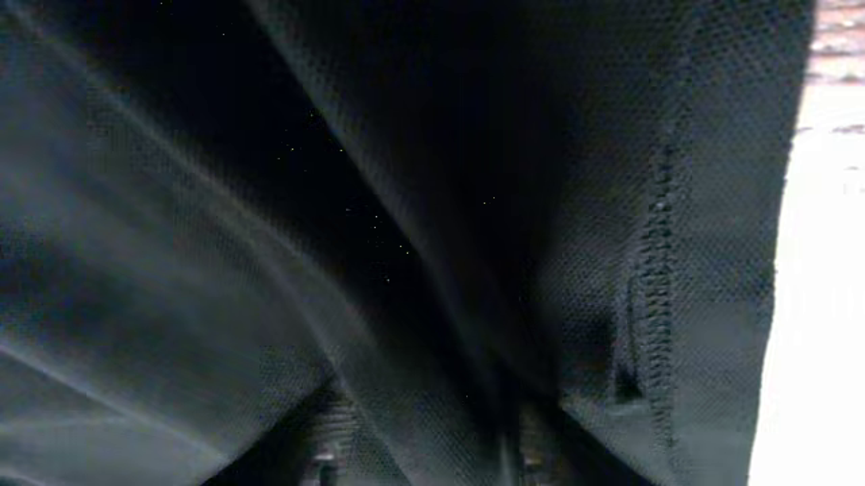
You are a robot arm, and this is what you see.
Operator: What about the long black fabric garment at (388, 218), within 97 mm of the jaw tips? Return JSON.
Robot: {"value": true}
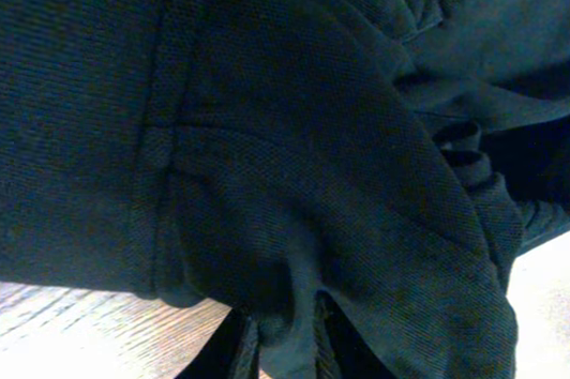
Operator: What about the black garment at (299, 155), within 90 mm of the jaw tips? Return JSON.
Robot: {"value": true}
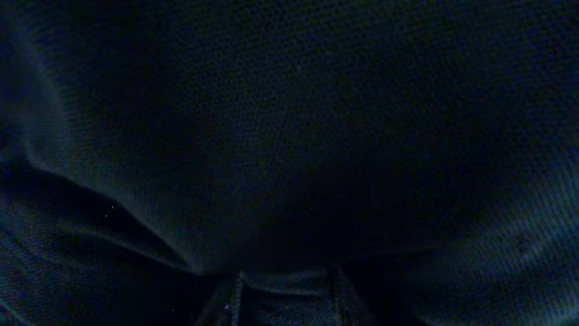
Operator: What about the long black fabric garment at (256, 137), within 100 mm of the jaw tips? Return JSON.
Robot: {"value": true}
